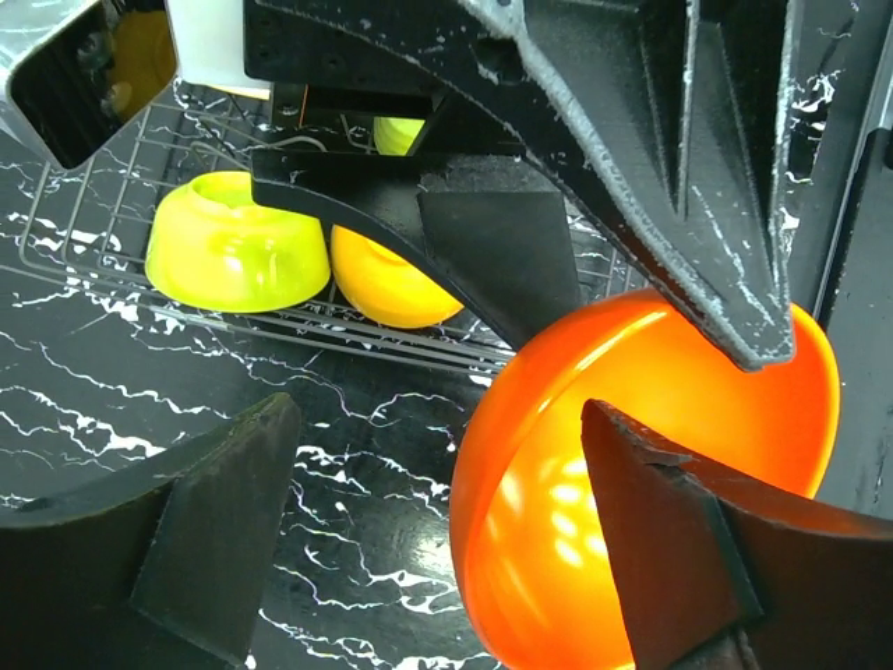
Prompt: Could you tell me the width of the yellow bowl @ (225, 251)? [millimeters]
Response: Roughly 100 millimeters.

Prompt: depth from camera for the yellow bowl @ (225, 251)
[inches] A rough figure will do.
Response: Approximately 12 inches.

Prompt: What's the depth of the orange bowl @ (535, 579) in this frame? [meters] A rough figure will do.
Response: 0.16 meters or so.

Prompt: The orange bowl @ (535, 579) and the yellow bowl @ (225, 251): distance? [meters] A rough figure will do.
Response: It's about 0.24 meters.

